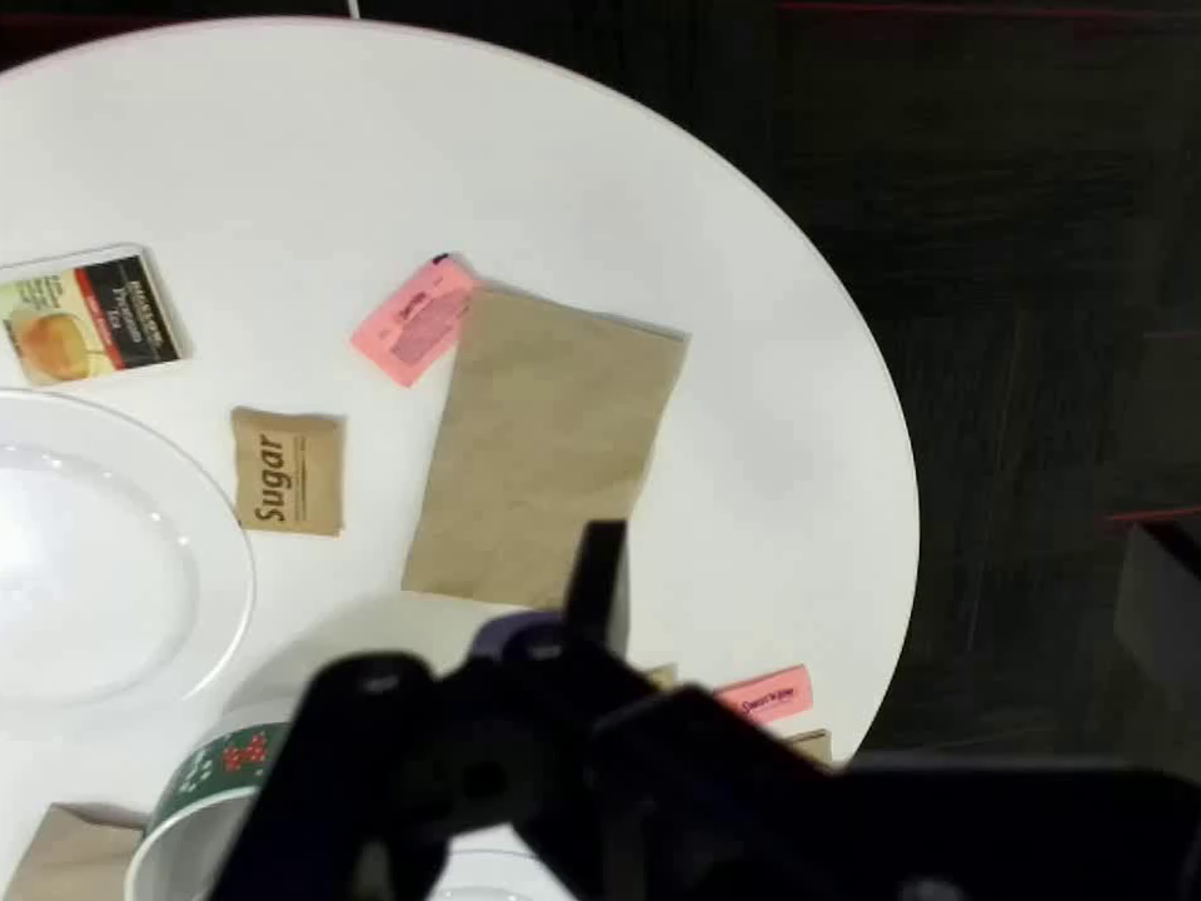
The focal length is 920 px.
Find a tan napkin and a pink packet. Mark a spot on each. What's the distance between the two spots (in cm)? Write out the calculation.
Tan napkin: pixel (542, 438), depth ≈ 46.0 cm
Pink packet: pixel (415, 324), depth ≈ 42.6 cm
Difference in the image plane ≈ 7.4 cm
Depth difference = 46.0 - 42.6 = 3.4 cm
Total distance = √(difference in the image plane² + depth difference²) = √(7.4² + 3.4²) = 8.1 cm
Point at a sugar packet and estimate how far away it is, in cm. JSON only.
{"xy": [290, 477], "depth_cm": 44.0}
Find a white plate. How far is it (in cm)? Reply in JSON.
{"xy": [56, 563], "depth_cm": 43.1}
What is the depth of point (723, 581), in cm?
52.3
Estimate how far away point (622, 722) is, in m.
0.093
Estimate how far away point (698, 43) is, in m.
1.089
